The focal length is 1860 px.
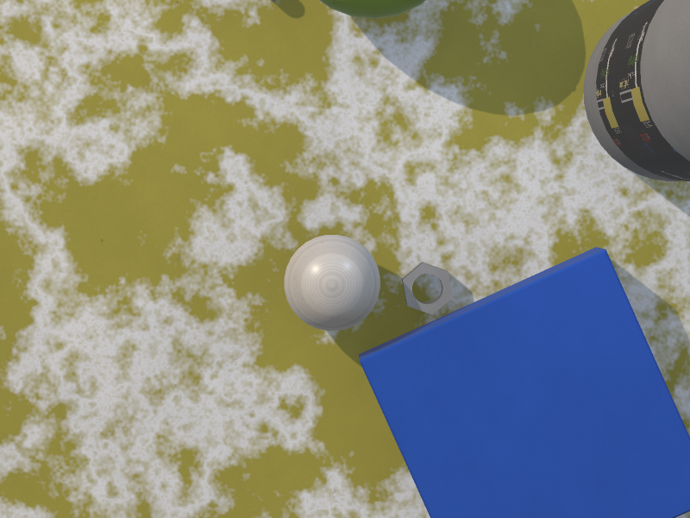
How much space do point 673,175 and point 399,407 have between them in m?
0.14

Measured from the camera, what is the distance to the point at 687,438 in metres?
0.76

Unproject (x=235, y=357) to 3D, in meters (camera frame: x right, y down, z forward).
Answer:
(-0.047, 0.042, 0.791)

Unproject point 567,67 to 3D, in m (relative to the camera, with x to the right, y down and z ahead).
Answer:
(0.094, -0.081, 0.787)

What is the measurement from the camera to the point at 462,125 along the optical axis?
0.79 meters

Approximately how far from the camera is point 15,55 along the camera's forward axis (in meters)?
0.79

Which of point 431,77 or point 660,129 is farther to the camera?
point 431,77

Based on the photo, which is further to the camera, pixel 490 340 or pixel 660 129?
pixel 490 340

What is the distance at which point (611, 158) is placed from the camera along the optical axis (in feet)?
2.58

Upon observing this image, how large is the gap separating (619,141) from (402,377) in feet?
0.43

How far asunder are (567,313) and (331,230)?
0.349 ft

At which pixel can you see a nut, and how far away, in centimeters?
[443,293], 78.0 centimeters

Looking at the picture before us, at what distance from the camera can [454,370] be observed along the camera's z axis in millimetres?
760

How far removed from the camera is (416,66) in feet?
2.58

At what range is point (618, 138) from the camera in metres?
0.73

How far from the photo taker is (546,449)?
2.499ft

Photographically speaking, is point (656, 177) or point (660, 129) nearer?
point (660, 129)

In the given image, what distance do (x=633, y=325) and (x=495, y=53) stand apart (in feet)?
0.42
